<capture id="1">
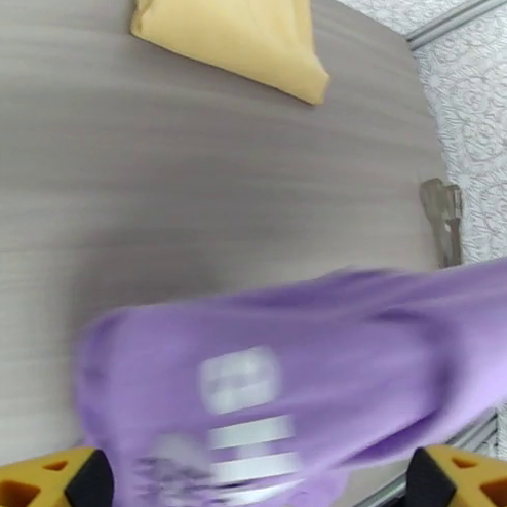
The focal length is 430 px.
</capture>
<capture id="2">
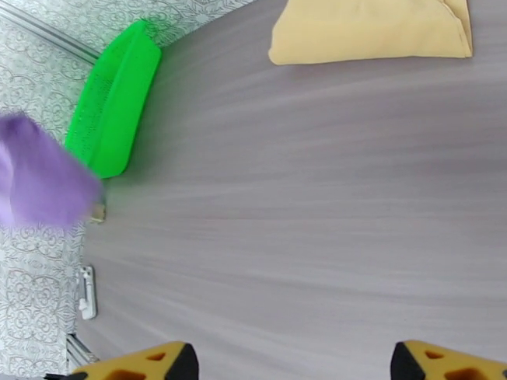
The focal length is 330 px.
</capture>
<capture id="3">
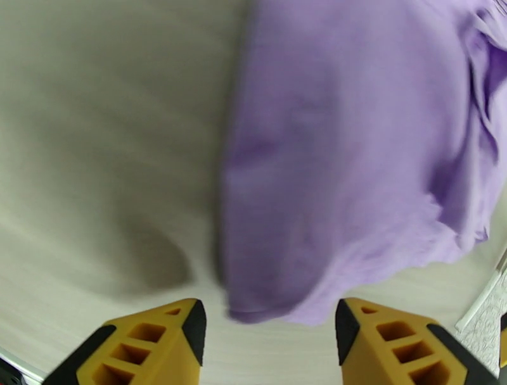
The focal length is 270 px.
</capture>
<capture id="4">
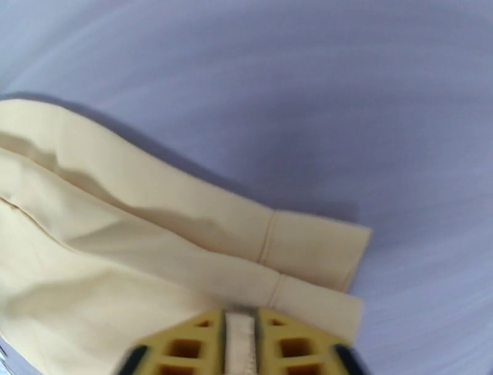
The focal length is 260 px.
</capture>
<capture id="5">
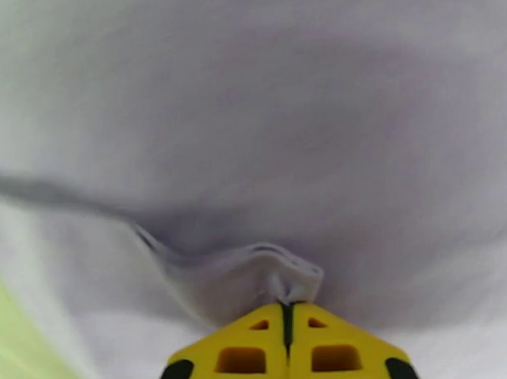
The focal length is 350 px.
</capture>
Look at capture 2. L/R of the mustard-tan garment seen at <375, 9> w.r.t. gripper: right
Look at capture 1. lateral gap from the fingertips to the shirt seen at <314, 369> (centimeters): 2.6 to the right
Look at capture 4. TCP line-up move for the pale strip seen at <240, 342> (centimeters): 0.4 to the left, then 1.5 down
